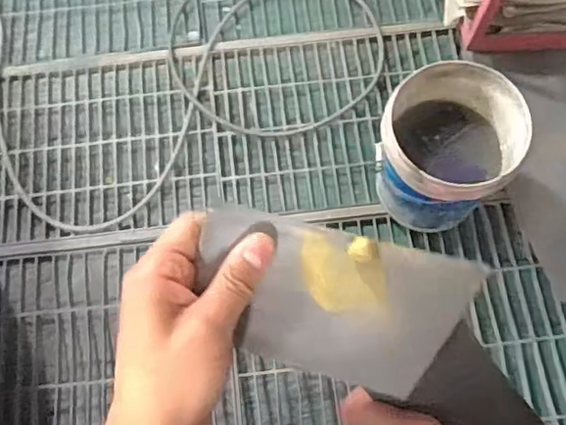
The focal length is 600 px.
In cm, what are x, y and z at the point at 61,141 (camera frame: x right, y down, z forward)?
(-64.7, -20.7, 176.3)

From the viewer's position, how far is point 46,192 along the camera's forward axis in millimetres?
1701

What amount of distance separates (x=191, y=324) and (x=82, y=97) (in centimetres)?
166.1

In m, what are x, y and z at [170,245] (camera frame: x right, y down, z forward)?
(-0.056, 0.016, 0.304)

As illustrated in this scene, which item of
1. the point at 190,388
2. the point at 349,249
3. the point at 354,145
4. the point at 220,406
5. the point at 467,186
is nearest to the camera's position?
the point at 190,388

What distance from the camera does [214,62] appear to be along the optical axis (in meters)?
1.804

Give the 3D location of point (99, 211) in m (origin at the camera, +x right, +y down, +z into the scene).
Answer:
(-0.511, -0.004, 1.683)

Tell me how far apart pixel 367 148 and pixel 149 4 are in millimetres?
832

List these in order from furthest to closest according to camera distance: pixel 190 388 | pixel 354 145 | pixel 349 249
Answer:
pixel 354 145 → pixel 349 249 → pixel 190 388

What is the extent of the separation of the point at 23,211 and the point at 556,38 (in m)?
1.523

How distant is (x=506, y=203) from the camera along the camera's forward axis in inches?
62.40

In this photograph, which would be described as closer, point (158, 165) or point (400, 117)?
point (400, 117)

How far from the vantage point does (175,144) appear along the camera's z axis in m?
1.726

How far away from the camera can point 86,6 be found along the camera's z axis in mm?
1924

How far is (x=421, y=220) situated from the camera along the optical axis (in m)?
1.444

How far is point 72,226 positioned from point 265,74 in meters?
0.703

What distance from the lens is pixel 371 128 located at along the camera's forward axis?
5.551 feet

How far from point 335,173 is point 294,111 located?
0.752ft

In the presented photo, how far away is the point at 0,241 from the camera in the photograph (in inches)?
65.85

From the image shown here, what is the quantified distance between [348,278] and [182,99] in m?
1.539

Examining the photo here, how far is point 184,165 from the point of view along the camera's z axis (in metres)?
1.708

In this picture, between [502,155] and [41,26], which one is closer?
[502,155]

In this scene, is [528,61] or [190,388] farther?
[528,61]
